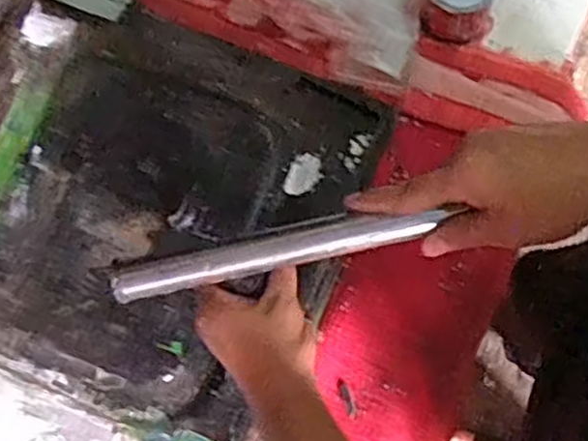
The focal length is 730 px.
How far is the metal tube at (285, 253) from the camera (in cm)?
44.8
